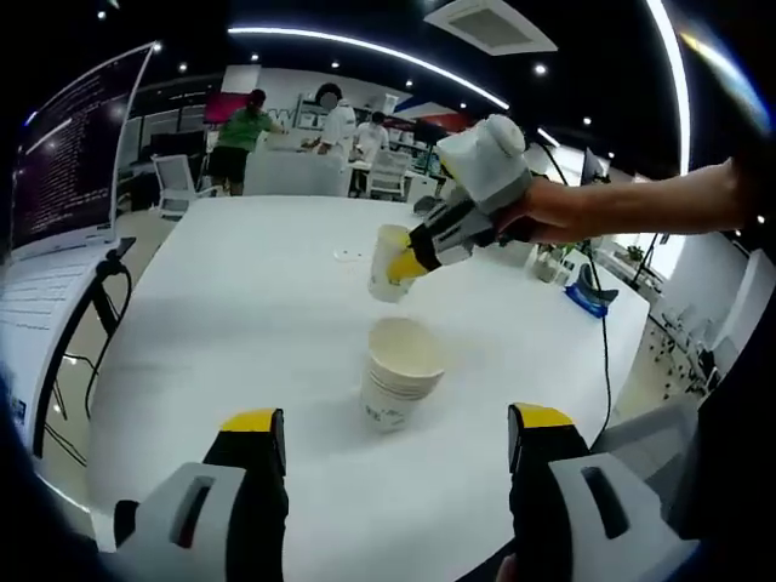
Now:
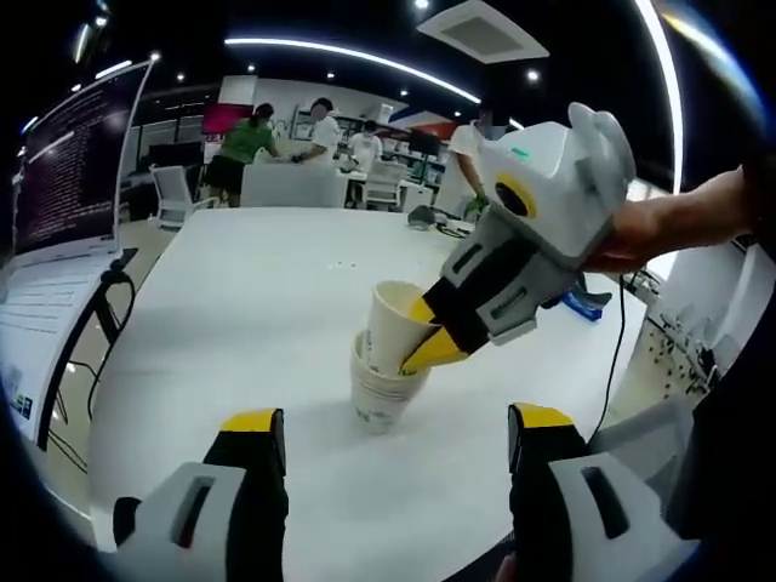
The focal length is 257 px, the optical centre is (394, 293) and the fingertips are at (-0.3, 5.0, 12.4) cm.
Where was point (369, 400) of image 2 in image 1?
[380, 398]
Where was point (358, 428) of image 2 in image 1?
[367, 427]
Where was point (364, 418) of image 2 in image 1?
[374, 417]
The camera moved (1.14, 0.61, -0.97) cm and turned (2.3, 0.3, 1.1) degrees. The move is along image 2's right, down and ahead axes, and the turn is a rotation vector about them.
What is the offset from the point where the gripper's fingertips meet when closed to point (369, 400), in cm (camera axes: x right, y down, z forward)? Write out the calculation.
Same point in image 1: (380, 398)
Lens distortion: small
Without the rotation = (380, 398) rotated by (-2.3, -0.3, -1.1) degrees = (381, 411)
Parallax in x = 381 − 369 = 12 px
Pixels from centre = 381 − 394 = -13 px
Depth = (focal length × move right − pixels from centre × move ahead) / parallax = (257 × 1.14 − (-13) × (-0.97)) / 12 = (292.98 − 12.61) / 12 = 280.37 / 12 = 23.4 cm
Right of the camera ≈ -2.5 cm
Down from the camera ≈ 10.4 cm
Offset = (right, down, depth) − fingertips = (-2.5, 10.4, 23.4) − (-0.3, 5.0, 12.4) = (-2.2, 5.4, 11.0) cm
Would closing now pinch that exact spot? no
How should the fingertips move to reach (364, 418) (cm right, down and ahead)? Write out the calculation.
Same point in image 1: (374, 417)
Lens distortion: small
Without the rotation = (374, 417) rotated by (-2.3, -0.3, -1.1) degrees = (375, 430)
Parallax in y = 430 − 418 = 12 px
Pixels from centre = 430 − 293 = 137 px
Depth = (focal length × move down − pixels from centre × move ahead) / parallax = (257 × 0.61 − 137 × (-0.97)) / 12 = (156.77 − (-132.89)) / 12 = 289.66 / 12 = 24.1 cm
Right of the camera ≈ -3.1 cm
Down from the camera ≈ 12.9 cm
Offset = (right, down, depth) − fingertips = (-3.1, 12.9, 24.1) − (-0.3, 5.0, 12.4) = (-2.8, 7.9, 11.7) cm
Would closing now pinch that exact spot? no
